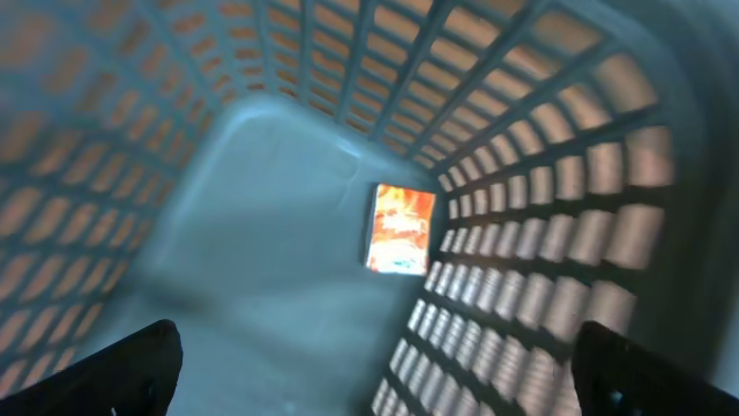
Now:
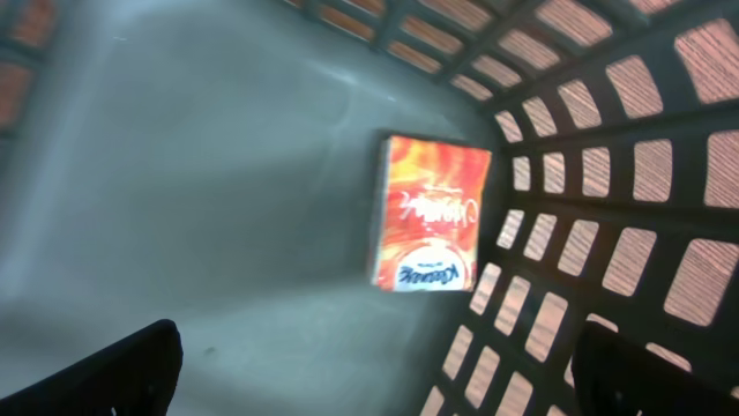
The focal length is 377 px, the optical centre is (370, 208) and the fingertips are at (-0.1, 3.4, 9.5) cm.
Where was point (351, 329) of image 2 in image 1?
[352, 301]
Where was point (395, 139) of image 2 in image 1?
[381, 185]
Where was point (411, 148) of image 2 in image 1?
[389, 190]
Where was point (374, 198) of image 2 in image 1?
[369, 220]
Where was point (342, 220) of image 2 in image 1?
[350, 232]
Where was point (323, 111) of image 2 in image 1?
[342, 171]
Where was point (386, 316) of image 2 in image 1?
[374, 293]
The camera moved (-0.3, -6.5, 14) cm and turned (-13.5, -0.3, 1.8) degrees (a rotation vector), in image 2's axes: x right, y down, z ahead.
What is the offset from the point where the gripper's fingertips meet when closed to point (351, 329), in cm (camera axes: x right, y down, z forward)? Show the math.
Same point in image 1: (352, 301)
Lens distortion: small
Corrected for the turn = (352, 301) rotated by (13.5, 0.3, -1.8) degrees = (356, 211)
Shift in y = 211 − 329 = -118 px
Pixels from centre = 211 − 208 = 3 px
Depth = (focal length × move down − pixels from centre × move ahead) ÷ shift = (377 × (-6.5) − 3 × 14) ÷ (-118) = (-2450.5 − 42) ÷ (-118) = -2492.5 ÷ (-118) = 21.1 cm
Right of the camera = (x − centre x) × depth ÷ focal length = (351 − 370) × 21.1 ÷ 377 = -1.1 cm
Down from the camera = (y − centre y) × depth ÷ focal length = (329 − 208) × 21.1 ÷ 377 = 6.8 cm
From the fingertips = (right, down, depth) − fingertips = (-1.1, 6.8, 21.1) − (-0.1, 3.4, 9.5) = (-1.0, 3.4, 11.6) cm
Would closing now pinch that exact spot? no
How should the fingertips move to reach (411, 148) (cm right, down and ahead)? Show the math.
Same point in image 1: (389, 190)
Lens distortion: small
Corrected for the turn = (389, 190) rotated by (13.5, 0.3, -1.8) degrees = (390, 98)
Shift in y = 98 − 148 = -50 px
Pixels from centre = 98 − 208 = -110 px
Depth = (focal length × move down − pixels from centre × move ahead) ÷ shift = (377 × (-6.5) − (-110) × 14) ÷ (-50) = (-2450.5 − (-1540)) ÷ (-50) = -910.5 ÷ (-50) = 18.2 cm
Right of the camera = (x − centre x) × depth ÷ focal length = (411 − 370) × 18.2 ÷ 377 = 2.0 cm
Down from the camera = (y − centre y) × depth ÷ focal length = (148 − 208) × 18.2 ÷ 377 = -2.9 cm
From the fingertips = (right, down, depth) − fingertips = (2.0, -2.9, 18.2) − (-0.1, 3.4, 9.5) = (2.1, -6.3, 8.7) cm
Would closing now pinch that exact spot? no
